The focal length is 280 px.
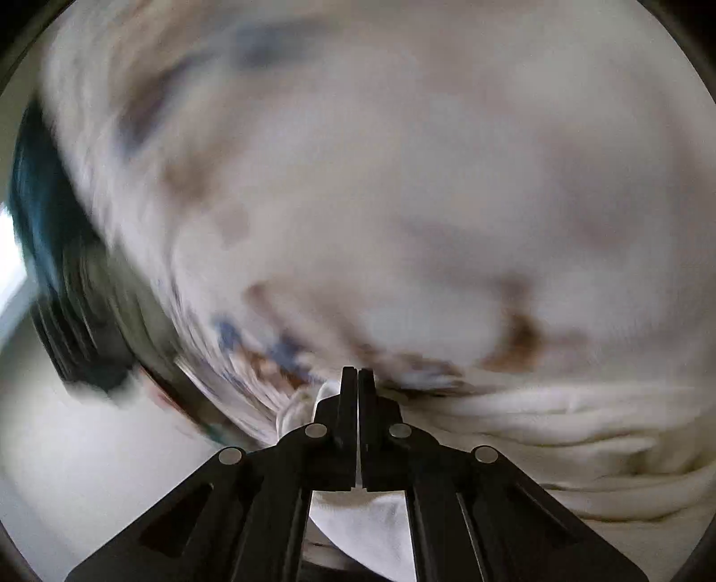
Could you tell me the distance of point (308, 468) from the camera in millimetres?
71

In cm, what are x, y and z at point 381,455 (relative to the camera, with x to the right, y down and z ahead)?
(0.9, 4.6, 7.6)

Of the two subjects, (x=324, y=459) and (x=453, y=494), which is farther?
(x=324, y=459)

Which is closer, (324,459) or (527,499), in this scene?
(527,499)

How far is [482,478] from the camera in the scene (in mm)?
58

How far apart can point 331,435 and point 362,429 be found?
11mm

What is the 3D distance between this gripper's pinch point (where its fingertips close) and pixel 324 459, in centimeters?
5.6

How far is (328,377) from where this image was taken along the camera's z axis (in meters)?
0.155

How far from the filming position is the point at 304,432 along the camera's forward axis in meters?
0.081

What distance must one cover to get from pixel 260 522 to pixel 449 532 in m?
0.042

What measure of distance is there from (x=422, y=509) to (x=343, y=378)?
72 millimetres

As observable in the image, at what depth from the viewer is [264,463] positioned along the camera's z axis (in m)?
0.069

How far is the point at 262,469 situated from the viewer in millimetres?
67

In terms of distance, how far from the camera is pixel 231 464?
0.208 ft

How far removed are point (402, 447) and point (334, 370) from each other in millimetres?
75

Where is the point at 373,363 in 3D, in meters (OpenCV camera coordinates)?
(0.010, 0.026, 0.123)

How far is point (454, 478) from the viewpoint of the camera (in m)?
0.063

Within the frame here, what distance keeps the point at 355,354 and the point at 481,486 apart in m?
0.081

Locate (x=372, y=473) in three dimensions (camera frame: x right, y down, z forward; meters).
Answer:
(0.006, 0.049, 0.070)

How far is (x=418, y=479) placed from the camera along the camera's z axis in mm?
60

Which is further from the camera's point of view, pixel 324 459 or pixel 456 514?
pixel 324 459

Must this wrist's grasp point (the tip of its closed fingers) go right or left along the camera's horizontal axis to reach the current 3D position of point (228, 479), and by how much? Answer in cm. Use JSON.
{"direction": "left", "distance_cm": 3.4}

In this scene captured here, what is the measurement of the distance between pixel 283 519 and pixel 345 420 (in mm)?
46

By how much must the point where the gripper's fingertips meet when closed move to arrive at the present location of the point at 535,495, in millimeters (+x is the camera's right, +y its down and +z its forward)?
(46, 13, -82)
